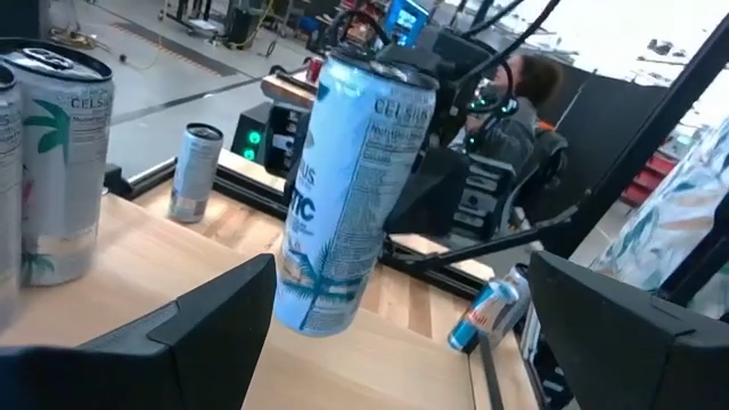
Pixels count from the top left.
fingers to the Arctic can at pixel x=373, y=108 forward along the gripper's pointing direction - 0.074 metres
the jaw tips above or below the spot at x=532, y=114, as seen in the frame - below
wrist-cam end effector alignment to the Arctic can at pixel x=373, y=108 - 0.008 metres left / 0.041 metres up
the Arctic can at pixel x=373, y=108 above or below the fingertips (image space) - above
